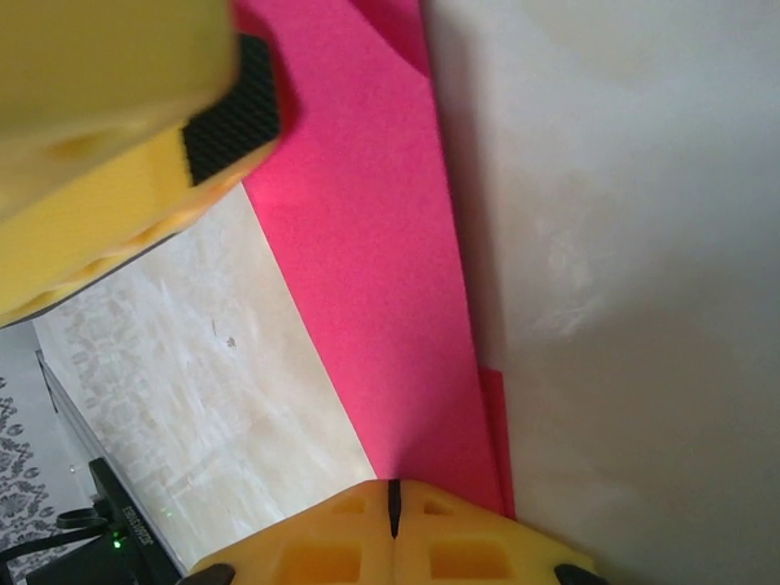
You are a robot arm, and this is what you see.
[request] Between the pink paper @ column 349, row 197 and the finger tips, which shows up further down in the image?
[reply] The finger tips.
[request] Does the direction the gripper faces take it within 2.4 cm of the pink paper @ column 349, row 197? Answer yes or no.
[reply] No.
